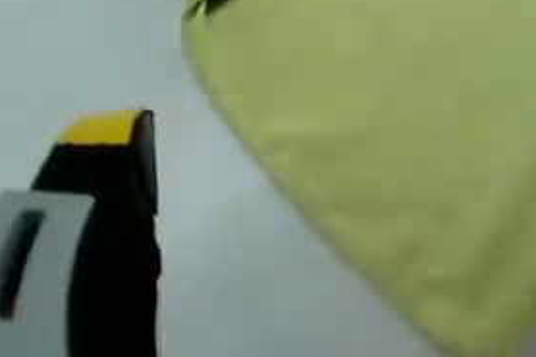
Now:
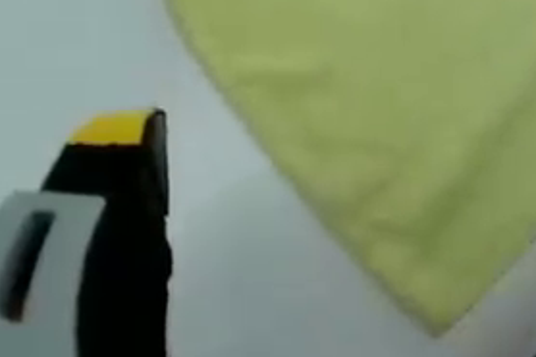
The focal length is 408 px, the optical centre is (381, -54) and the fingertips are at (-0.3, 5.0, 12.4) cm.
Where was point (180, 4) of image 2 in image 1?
[201, 59]
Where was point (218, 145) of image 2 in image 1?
[253, 211]
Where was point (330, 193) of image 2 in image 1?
[372, 257]
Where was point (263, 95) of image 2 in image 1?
[294, 158]
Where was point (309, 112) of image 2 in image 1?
[341, 173]
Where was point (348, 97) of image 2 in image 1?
[379, 153]
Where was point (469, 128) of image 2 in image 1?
[504, 177]
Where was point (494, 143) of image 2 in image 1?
[528, 190]
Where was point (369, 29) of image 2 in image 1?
[400, 81]
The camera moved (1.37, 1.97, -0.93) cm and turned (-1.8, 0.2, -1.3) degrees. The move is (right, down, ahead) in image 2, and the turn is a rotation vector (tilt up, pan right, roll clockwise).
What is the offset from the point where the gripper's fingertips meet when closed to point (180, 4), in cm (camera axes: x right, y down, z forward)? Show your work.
In image 1: (201, 59)
Lens distortion: too large to triangulate
Estimated depth ≈ 20.4 cm
Right of the camera ≈ -11.2 cm
Down from the camera ≈ 3.2 cm
Offset = (right, down, depth) - fingertips = (-11.2, 3.2, 20.4) - (-0.3, 5.0, 12.4) = (-10.9, -1.8, 8.0) cm
Would the fingertips close on that exact spot? no
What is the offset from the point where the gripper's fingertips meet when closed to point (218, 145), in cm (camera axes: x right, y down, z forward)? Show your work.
In image 1: (253, 211)
Lens distortion: too large to triangulate
Estimated depth ≈ 15.3 cm
Right of the camera ≈ -7.2 cm
Down from the camera ≈ 8.8 cm
Offset = (right, down, depth) - fingertips = (-7.2, 8.8, 15.3) - (-0.3, 5.0, 12.4) = (-6.9, 3.8, 2.9) cm
Would the fingertips close on that exact spot? no
